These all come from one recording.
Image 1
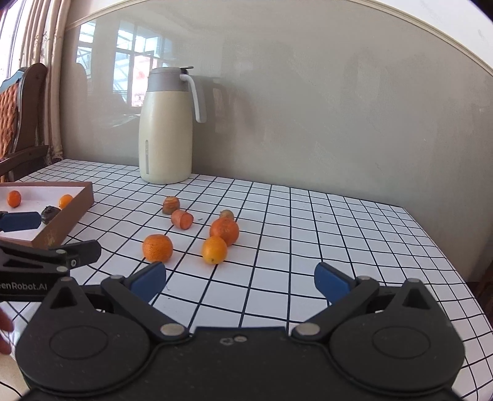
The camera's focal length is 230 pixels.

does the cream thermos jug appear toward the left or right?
left
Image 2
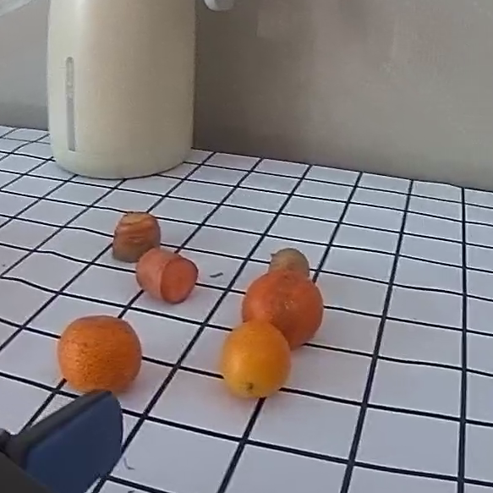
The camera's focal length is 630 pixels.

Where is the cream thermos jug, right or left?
left
